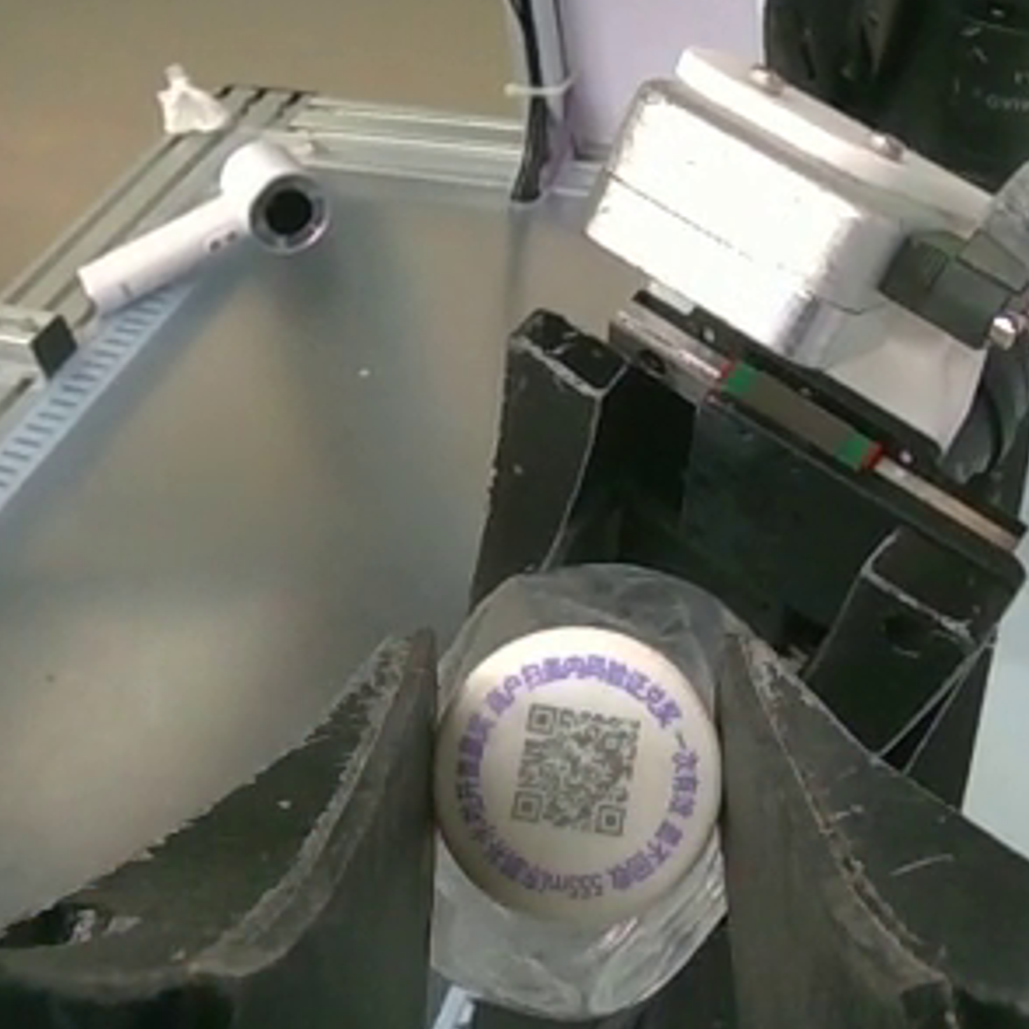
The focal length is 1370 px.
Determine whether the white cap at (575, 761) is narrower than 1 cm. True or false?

False

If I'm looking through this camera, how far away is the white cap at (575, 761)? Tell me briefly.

12.8 cm or so.

